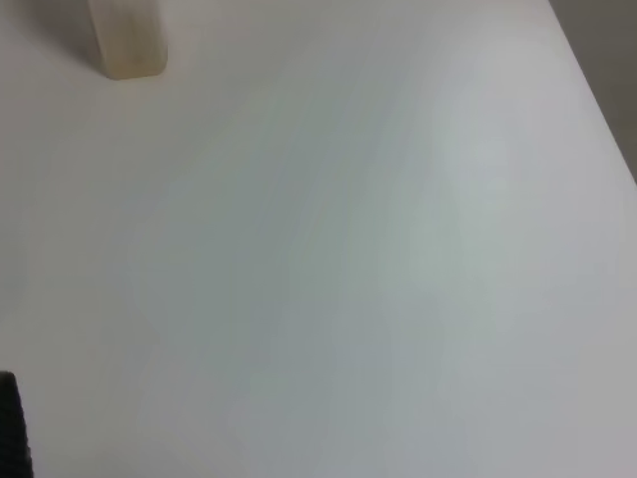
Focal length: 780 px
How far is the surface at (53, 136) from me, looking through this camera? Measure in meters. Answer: 0.461 meters.
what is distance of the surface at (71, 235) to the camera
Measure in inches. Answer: 16.3 inches.
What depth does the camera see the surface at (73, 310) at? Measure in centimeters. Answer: 38.3 centimeters.
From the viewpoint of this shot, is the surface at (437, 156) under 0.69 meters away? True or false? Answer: True.
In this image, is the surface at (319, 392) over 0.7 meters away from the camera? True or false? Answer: False.
